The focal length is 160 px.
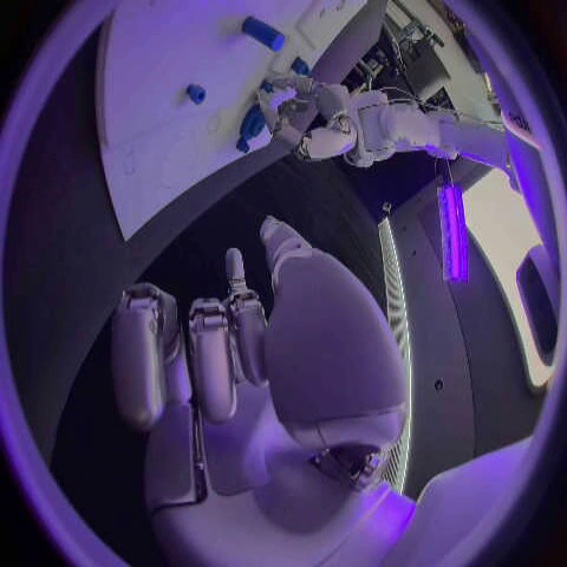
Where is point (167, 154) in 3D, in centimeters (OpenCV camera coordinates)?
(-12.9, -11.6, 13.0)

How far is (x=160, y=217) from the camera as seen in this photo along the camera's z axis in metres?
0.216

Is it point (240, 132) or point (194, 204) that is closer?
point (240, 132)

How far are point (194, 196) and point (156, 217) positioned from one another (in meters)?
0.093

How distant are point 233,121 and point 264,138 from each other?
7.13 inches

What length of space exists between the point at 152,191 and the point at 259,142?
0.287 meters

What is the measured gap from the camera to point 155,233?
0.733 ft

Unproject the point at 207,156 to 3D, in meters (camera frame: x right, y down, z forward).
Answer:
(-0.115, -0.157, 0.203)

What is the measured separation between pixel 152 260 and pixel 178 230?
7.7 centimetres

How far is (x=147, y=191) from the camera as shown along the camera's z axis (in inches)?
5.38

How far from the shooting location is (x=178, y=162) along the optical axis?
0.517 ft

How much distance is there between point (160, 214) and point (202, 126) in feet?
0.449

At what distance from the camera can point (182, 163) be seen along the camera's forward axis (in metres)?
0.165

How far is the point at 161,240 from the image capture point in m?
0.249

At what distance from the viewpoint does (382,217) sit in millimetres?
2644

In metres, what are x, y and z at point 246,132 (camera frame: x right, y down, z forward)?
(-0.060, -0.209, 0.227)

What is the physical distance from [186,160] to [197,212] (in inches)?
6.80

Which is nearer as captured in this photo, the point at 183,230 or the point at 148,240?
the point at 148,240

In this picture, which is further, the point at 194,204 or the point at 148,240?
the point at 194,204

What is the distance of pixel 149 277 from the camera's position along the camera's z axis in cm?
25.3

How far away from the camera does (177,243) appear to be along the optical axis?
1.001ft
